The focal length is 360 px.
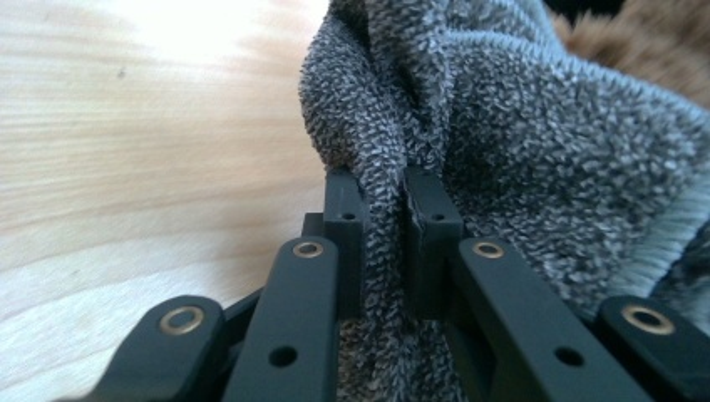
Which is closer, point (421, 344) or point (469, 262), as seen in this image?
point (469, 262)

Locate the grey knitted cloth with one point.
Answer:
[518,143]

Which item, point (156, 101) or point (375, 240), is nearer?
point (375, 240)

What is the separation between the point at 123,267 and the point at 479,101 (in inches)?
4.87

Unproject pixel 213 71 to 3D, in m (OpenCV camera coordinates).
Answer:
(-0.071, -0.066, 0.182)

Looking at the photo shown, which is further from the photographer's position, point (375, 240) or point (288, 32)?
point (288, 32)

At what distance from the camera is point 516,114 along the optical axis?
0.10m

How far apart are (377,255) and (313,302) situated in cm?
3.6

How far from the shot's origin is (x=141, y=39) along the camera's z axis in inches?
6.78

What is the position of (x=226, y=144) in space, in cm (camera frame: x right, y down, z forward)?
(-5.8, -2.5, 16.3)

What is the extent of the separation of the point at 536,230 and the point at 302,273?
0.07 meters

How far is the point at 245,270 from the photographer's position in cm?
13.7

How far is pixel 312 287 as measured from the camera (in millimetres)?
65

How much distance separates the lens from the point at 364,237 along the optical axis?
0.09 meters

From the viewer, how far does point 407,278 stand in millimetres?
93

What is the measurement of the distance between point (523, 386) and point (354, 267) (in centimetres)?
4.3

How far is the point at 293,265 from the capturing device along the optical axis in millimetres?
71

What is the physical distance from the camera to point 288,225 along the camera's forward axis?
155 mm
